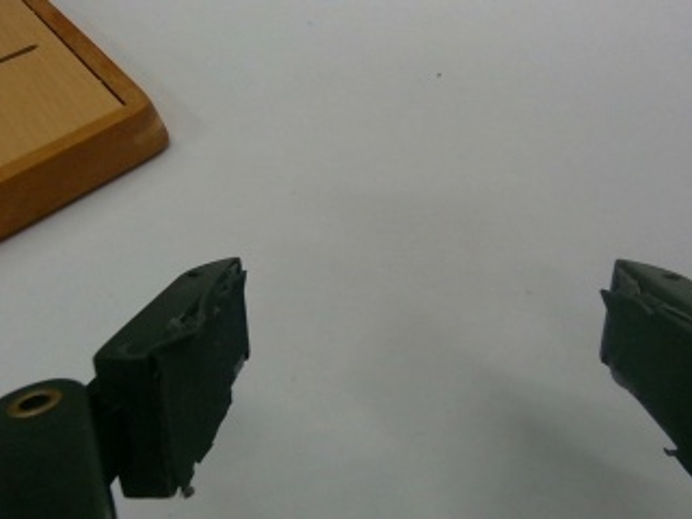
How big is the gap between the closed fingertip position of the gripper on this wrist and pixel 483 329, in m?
0.034

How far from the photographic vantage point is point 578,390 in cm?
11.9

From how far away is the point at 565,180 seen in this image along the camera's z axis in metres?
0.163

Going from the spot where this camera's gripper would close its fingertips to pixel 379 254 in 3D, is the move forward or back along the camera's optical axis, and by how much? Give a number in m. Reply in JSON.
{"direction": "forward", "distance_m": 0.044}

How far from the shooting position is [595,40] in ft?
0.694

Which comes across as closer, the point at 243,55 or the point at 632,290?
the point at 632,290

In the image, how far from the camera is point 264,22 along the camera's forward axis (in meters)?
0.257

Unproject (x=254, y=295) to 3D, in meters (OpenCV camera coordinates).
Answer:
(-0.029, 0.011, 0.153)

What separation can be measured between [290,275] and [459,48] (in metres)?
0.144

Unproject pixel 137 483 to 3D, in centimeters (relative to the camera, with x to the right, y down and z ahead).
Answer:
(-2.9, 3.2, 6.9)

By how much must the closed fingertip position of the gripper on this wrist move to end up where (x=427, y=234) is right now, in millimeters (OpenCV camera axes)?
(9, -15, 46)

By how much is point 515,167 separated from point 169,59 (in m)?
0.183

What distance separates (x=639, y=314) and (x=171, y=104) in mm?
210

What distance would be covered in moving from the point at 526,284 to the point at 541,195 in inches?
1.52

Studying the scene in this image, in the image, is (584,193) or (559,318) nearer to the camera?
(559,318)

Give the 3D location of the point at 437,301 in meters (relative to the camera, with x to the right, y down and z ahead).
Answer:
(0.028, 0.013, 0.141)

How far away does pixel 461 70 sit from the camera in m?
0.209

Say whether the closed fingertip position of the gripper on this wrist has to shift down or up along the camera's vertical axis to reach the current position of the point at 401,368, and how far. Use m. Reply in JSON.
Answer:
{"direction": "down", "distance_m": 0.024}

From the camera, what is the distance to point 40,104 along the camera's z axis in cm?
19.4

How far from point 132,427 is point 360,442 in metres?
0.067

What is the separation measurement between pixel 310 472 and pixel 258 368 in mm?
33

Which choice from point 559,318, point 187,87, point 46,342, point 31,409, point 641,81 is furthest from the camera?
point 187,87

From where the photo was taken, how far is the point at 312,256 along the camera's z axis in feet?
0.520

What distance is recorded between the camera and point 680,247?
0.461 ft

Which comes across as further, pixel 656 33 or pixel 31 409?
pixel 656 33

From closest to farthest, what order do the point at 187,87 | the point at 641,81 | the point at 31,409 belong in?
the point at 31,409, the point at 641,81, the point at 187,87

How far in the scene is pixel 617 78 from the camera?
7.60 inches
